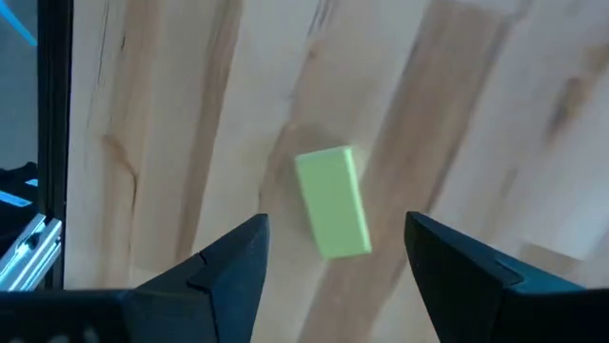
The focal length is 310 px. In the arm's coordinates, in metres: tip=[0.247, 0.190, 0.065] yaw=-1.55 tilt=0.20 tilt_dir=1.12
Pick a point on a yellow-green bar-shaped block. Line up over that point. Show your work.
Yellow-green bar-shaped block: at (332, 201)
Going straight down, the gripper lands at: (350, 173)
Gap right in the image ≈ -0.010 m
Gap up in the image ≈ -0.017 m
Image right, in the arm's axes = (cos(yaw), sin(yaw)) = (cos(-1.55), sin(-1.55)) = (0.021, -1.000)
Image up, in the arm's axes = (-sin(yaw), cos(yaw)) = (1.000, 0.021)
Move = gap right × image right + gap up × image up = -0.010 × (0.021, -1.000) + (-0.017) × (1.000, 0.021) = (-0.017, 0.010) m
Goal = tip + move = (0.247, 0.190) + (-0.017, 0.010) = (0.230, 0.200) m
Length of the move = √((-0.017)² + 0.010²) = 0.01972 m
Lined up before moving (within 0.02 m)? 0.01972 < 0.02, so yes
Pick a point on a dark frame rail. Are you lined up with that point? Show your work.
Dark frame rail: at (52, 143)
Going straight down, the gripper lands at: (350, 173)
Gap right in the image ≈ -0.190 m
Gap up in the image ≈ 0.013 m
Image right, in the arm's axes = (cos(yaw), sin(yaw)) = (cos(-1.55), sin(-1.55)) = (0.021, -1.000)
Image up, in the arm's axes = (-sin(yaw), cos(yaw)) = (1.000, 0.021)
Move = gap right × image right + gap up × image up = -0.190 × (0.021, -1.000) + 0.013 × (1.000, 0.021) = (0.009, 0.190) m
Goal = tip + move = (0.247, 0.190) + (0.009, 0.190) = (0.256, 0.380) m
Length of the move = √(0.009² + 0.190²) = 0.190 m
Lined up (within 0.02 m)? 0.190 ≥ 0.02, so no
